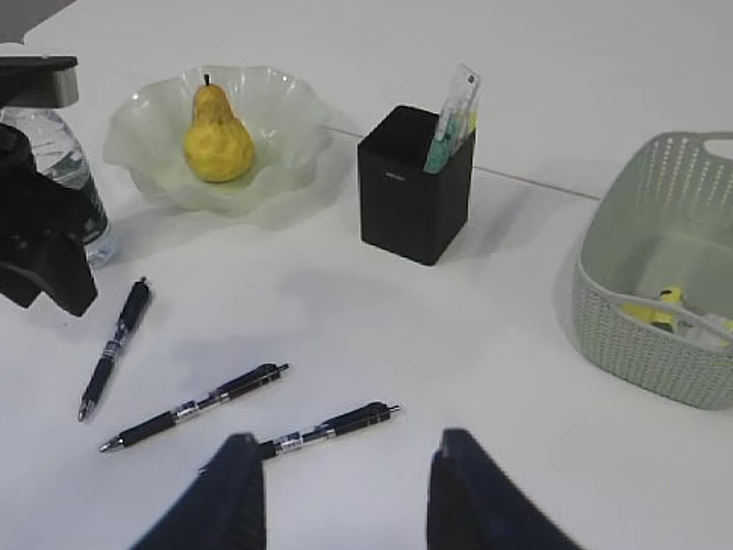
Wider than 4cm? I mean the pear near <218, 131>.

yep

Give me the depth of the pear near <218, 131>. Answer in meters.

0.705m

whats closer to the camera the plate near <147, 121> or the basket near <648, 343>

the basket

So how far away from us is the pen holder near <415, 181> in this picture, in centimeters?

58.6cm

